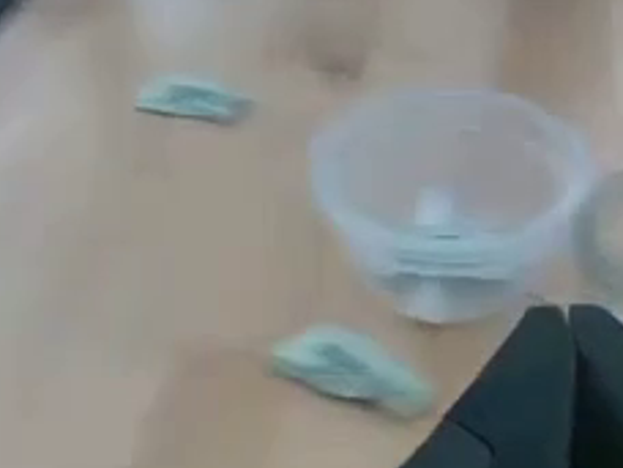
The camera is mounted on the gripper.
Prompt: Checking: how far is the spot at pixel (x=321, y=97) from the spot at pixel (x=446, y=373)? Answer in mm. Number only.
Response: 205

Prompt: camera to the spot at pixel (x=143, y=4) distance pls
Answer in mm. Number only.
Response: 585

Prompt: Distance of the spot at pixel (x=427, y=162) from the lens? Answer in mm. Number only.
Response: 382

